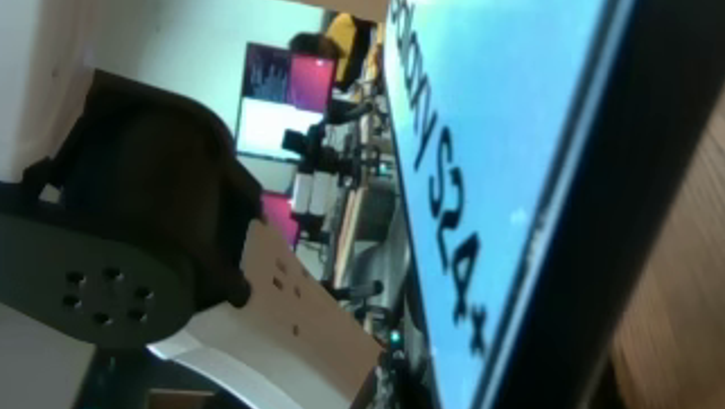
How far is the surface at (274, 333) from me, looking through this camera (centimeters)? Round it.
About 33 cm from the camera.
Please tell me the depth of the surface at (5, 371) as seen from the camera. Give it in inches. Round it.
The camera is 180 in from the surface at (5, 371).
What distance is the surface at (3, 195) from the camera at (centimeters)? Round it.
27 cm or so.
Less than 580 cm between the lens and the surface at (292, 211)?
Yes
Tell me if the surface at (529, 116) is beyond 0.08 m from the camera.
No
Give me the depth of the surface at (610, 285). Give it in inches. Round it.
The camera is 2 in from the surface at (610, 285).
